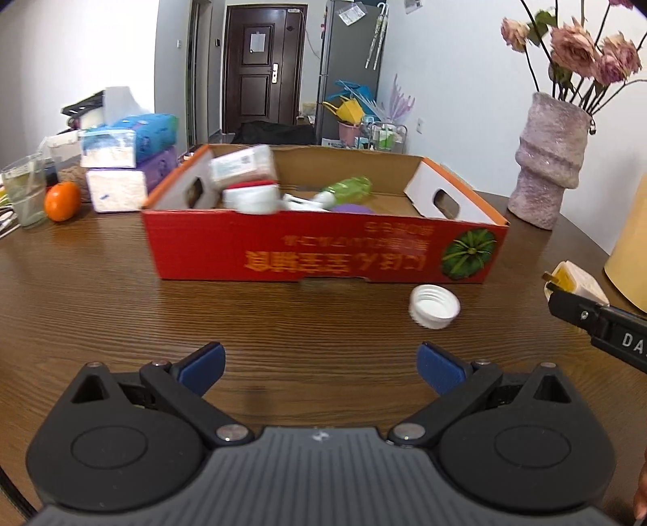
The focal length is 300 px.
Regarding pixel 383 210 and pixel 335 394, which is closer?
pixel 335 394

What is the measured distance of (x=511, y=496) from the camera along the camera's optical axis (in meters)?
0.03

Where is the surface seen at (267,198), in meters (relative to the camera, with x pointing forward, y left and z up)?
(0.175, 0.033, 0.042)

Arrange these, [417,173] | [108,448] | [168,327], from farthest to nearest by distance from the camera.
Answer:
[417,173]
[168,327]
[108,448]

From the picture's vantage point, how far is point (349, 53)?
2.27 meters

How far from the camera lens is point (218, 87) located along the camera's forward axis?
3.61 metres

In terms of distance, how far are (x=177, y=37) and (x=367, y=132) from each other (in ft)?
7.21

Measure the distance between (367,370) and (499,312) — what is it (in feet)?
0.50

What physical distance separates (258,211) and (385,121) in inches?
85.52

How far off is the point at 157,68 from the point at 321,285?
2.76 m

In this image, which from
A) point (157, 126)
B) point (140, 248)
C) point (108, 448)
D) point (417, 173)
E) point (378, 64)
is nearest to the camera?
point (108, 448)

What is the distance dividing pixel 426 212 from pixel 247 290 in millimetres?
266

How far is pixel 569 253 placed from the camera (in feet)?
1.26

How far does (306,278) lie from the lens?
0.27m

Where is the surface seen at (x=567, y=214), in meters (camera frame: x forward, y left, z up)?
(0.603, -0.658, 0.150)

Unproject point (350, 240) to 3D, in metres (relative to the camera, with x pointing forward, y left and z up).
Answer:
(0.238, -0.022, 0.023)

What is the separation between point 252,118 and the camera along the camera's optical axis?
4.05 meters

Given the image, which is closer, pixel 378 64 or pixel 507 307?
pixel 507 307

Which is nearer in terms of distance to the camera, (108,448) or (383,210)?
(108,448)

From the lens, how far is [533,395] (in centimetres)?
6.7

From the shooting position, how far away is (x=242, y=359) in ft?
0.63

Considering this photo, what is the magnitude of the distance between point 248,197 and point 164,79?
288.2cm

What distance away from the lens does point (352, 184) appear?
39.9 centimetres
